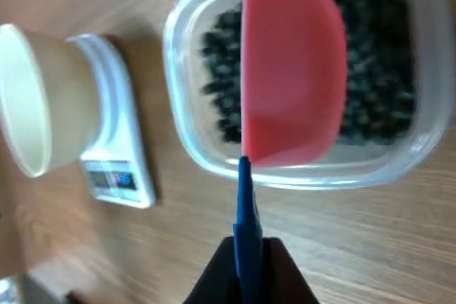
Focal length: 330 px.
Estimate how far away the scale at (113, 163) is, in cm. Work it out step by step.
Real size ≈ 21.7 cm
Edges: (86, 35), (123, 204)
Size in the image = sqrt((123 - 86)^2 + (204 - 35)^2) = 173 px
Depth = focal length * real size / size in the image = 330 * 21.7 / 173 = 41.4 cm
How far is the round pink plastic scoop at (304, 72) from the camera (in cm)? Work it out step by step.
Real size ≈ 3.9 cm
Edges: (241, 72), (346, 72)
Size in the image = 346 - 241 = 105 px
Depth = focal length * real size / size in the image = 330 * 3.9 / 105 = 12.3 cm
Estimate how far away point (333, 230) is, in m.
0.25
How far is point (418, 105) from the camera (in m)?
0.13
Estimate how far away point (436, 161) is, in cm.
19.2
